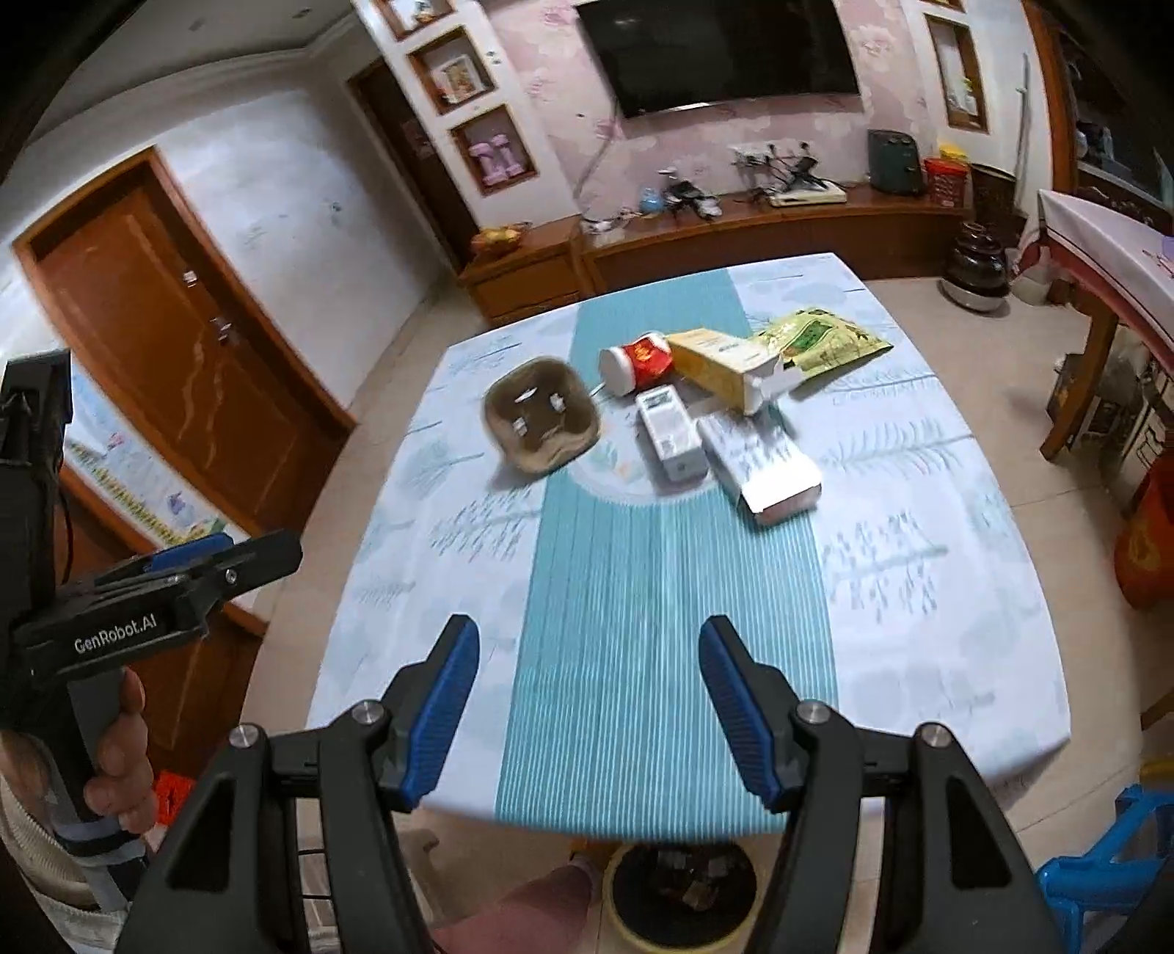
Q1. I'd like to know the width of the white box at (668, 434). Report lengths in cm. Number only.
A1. 4.1

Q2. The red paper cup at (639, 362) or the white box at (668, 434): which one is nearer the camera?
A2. white box

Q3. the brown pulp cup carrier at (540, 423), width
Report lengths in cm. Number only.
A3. 10.1

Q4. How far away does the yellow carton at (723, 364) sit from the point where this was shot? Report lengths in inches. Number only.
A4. 13.9

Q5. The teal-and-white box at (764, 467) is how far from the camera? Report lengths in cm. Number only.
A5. 32.6

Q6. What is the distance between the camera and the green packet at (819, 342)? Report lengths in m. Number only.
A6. 0.384

